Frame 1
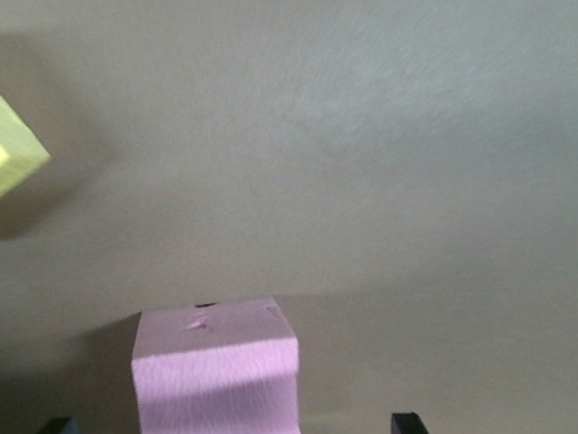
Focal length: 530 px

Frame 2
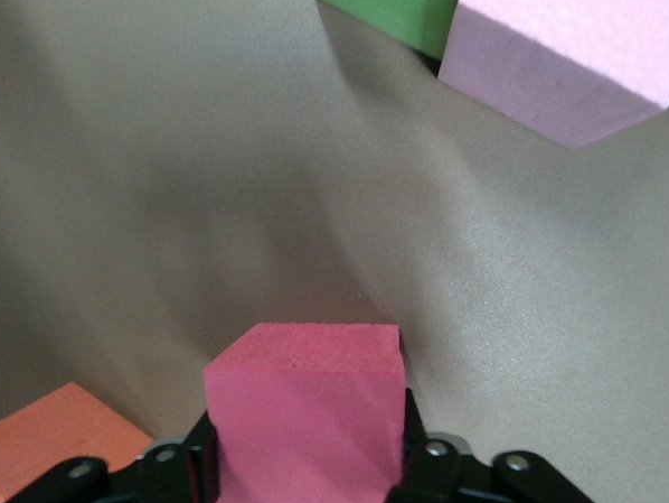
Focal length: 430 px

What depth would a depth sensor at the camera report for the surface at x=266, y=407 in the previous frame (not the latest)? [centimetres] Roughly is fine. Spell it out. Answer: Nineteen centimetres.
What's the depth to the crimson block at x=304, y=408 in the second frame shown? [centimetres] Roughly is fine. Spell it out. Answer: Thirteen centimetres.
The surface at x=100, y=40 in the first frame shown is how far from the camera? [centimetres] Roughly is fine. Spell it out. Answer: Twenty-two centimetres.
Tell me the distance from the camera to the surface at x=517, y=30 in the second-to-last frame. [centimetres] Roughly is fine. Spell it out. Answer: Twenty-six centimetres.
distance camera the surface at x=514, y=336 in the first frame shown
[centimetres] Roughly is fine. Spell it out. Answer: Twenty-eight centimetres.
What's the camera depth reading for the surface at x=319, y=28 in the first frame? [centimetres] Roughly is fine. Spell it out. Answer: Twenty-four centimetres.
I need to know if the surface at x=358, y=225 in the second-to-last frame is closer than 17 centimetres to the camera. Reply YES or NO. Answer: NO.
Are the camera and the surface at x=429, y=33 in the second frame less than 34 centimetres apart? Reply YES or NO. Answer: YES.
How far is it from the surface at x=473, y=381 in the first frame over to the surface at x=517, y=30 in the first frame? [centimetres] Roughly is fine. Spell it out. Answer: Eighteen centimetres.
